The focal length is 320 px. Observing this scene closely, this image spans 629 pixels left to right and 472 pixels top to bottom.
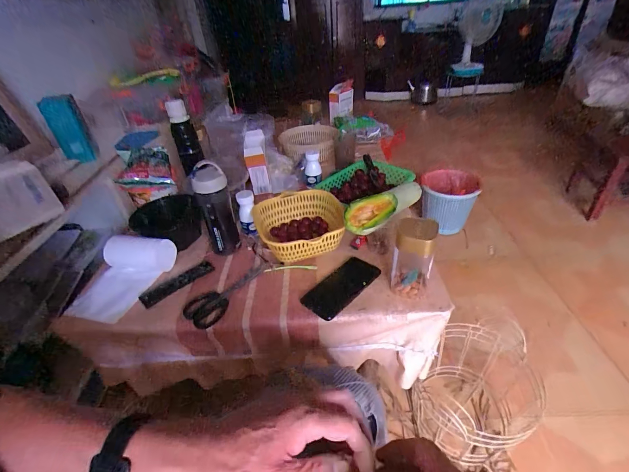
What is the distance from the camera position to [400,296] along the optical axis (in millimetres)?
580

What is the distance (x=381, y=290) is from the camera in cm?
59.2

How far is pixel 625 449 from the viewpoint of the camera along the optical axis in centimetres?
70.9

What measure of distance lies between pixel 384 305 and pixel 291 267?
0.680 ft

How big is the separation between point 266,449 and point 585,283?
4.211 feet

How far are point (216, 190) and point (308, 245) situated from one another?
0.211 metres

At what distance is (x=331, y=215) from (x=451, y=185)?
0.905m

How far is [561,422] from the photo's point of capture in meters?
0.750

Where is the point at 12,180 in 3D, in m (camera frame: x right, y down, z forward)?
(-0.659, -0.122, 0.697)

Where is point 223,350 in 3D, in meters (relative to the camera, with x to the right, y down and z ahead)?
(-0.173, 0.217, 0.606)

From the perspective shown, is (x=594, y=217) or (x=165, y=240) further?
(x=594, y=217)

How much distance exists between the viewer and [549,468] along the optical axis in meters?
0.705

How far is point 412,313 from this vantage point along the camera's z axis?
1.839 feet

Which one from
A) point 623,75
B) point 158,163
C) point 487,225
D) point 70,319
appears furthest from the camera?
point 623,75

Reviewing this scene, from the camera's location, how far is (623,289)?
3.484 ft

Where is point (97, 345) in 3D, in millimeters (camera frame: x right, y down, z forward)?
(-408, 205, 600)

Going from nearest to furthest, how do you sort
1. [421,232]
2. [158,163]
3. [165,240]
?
[421,232]
[165,240]
[158,163]

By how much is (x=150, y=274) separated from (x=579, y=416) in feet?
3.407

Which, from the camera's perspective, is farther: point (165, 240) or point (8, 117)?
point (8, 117)

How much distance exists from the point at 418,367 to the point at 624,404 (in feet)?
1.771

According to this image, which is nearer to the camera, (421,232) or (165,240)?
(421,232)

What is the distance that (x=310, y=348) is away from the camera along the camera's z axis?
0.608m

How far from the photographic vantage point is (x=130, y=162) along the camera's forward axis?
83.8 cm
